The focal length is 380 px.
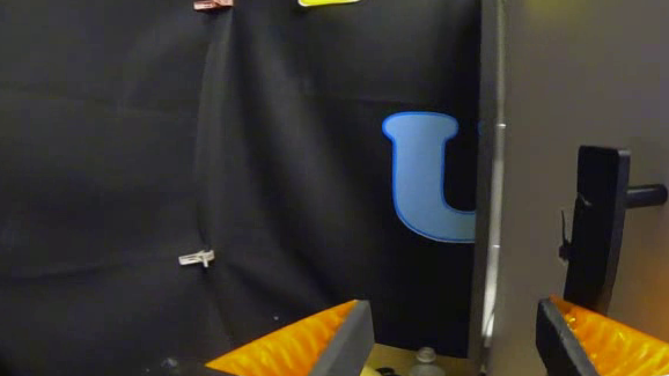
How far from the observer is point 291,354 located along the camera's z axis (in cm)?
11.2

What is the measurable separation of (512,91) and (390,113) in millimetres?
494

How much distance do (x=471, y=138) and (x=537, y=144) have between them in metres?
0.493

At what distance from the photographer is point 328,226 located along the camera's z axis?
2.966 feet

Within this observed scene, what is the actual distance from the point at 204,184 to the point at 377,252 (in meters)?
0.480

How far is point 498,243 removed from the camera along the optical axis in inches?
13.91

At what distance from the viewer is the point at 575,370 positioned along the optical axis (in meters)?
0.080

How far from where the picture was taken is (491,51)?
311mm

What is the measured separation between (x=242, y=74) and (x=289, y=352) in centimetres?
91.5

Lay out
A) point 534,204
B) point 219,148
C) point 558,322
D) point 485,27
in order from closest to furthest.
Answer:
1. point 558,322
2. point 534,204
3. point 485,27
4. point 219,148

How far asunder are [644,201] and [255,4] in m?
1.011

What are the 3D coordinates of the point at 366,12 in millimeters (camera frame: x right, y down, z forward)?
(52, -459, 773)

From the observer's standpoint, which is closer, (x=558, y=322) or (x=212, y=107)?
(x=558, y=322)

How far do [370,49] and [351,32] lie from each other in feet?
0.231

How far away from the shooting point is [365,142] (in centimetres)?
83.1

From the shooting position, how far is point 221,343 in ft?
3.187

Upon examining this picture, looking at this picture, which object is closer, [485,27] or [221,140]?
[485,27]

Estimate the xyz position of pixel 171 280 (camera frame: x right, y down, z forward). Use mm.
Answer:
(-426, 271, 851)

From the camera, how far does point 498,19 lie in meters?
0.306

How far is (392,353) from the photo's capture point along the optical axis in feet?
2.921

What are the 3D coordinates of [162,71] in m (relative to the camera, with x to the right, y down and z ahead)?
(-0.438, -0.284, 0.792)

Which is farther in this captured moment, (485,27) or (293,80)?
(293,80)

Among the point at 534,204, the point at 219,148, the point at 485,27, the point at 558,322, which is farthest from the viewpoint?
the point at 219,148
